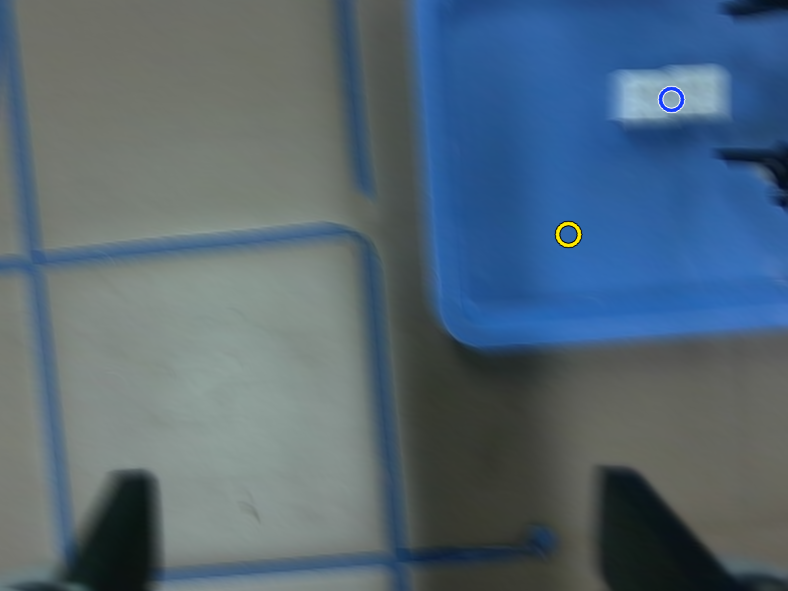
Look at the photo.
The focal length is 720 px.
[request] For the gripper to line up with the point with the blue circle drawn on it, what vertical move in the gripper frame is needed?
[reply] 100 mm up
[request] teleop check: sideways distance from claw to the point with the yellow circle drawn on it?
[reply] 154 mm to the right
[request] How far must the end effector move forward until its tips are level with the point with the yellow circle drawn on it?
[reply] around 346 mm
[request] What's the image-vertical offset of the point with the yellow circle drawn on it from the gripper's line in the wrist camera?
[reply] 8 mm up
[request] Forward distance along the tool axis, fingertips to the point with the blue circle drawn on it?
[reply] around 330 mm
